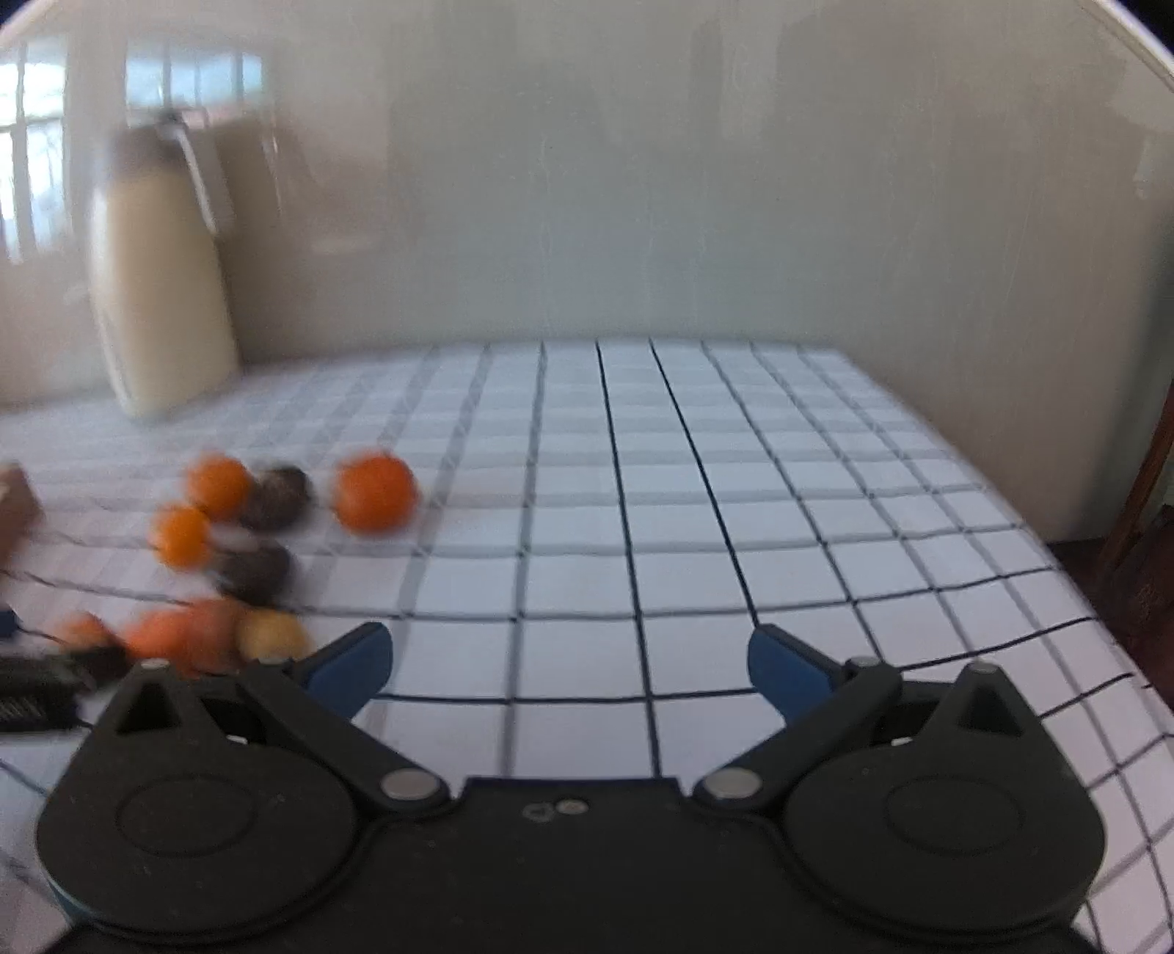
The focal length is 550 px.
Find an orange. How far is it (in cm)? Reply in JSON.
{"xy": [376, 494], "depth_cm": 23.8}
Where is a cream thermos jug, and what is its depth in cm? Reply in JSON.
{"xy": [161, 207], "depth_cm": 30.5}
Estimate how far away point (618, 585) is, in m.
0.23
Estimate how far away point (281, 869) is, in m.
0.04
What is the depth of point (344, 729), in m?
0.07
